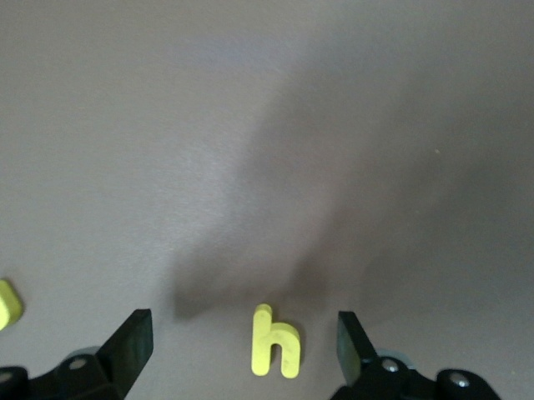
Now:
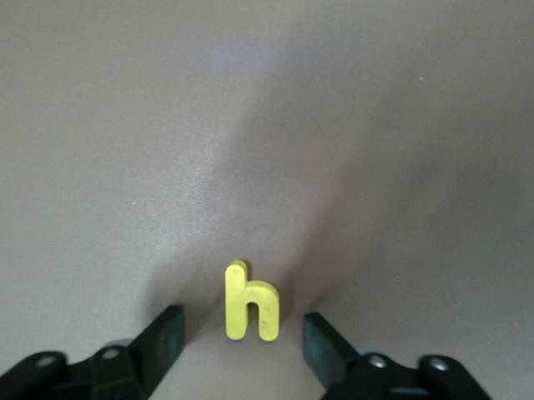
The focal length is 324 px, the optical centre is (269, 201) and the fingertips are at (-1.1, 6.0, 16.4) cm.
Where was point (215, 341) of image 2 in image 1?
[240, 374]
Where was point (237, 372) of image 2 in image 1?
out of view
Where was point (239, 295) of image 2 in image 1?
[265, 337]
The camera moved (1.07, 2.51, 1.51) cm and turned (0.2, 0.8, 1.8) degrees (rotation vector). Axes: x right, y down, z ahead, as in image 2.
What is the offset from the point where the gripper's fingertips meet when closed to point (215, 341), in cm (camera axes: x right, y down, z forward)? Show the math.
Match in image 1: (240, 374)
Lens distortion: small
Corrected for the turn = (240, 374) rotated by (-0.2, -0.8, -1.8) degrees = (241, 377)
Shift in y = 377 - 341 = 36 px
Pixels from centre = 377 - 201 = 176 px
Depth = (focal length * move down - pixels from centre * move ahead) / shift = (324 * 2.51 - 176 * 1.51) / 36 = (813.24 - 265.76) / 36 = 547.48 / 36 = 15.2 cm
Right of the camera = (x - centre x) * depth / focal length = (215 - 269) * 15.2 / 324 = -2.5 cm
Down from the camera = (y - centre y) * depth / focal length = (341 - 201) * 15.2 / 324 = 6.6 cm
From the fingertips = (right, down, depth) - fingertips = (-2.5, 6.6, 15.2) - (-1.1, 6.0, 16.4) = (-1.4, 0.6, -1.2) cm
Would closing now pinch that exact spot? yes
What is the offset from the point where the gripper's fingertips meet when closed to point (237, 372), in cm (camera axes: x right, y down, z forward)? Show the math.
Match in image 1: out of view, so can't triangulate
Depth by eye: about 15.0 cm
Right of the camera = (x - centre x) * depth / focal length = (237 - 269) * 15.0 / 324 = -1.5 cm
Down from the camera = (y - centre y) * depth / focal length = (372 - 201) * 15.0 / 324 = 7.9 cm
From the fingertips = (right, down, depth) - fingertips = (-1.5, 7.9, 15.0) - (-1.1, 6.0, 16.4) = (-0.4, 1.9, -1.4) cm
Would closing now pinch that exact spot? no
